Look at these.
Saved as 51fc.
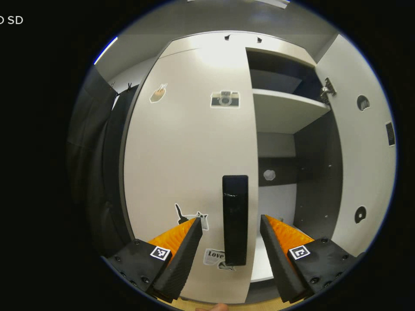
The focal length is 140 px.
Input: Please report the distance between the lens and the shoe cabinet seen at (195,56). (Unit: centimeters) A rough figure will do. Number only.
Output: 24
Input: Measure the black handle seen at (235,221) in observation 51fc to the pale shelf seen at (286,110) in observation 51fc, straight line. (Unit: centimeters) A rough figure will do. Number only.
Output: 32
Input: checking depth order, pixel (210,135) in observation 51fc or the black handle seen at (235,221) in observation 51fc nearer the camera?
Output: black handle seen at (235,221) in observation 51fc
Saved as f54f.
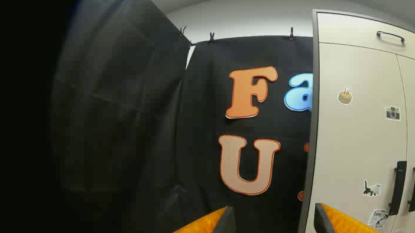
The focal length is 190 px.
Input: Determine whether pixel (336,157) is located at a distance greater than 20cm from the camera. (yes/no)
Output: Yes
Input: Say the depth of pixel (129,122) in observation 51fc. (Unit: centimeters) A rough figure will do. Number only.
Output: 21
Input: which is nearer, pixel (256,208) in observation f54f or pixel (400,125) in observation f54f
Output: pixel (400,125) in observation f54f
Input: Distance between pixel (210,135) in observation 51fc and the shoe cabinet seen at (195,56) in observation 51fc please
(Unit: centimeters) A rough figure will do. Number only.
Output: 24
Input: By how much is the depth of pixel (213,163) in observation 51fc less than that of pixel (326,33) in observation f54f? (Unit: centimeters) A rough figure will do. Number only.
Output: 23
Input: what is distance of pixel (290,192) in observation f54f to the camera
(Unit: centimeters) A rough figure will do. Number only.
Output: 76
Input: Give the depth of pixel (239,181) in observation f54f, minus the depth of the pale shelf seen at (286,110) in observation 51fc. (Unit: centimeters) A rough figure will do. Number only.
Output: 59
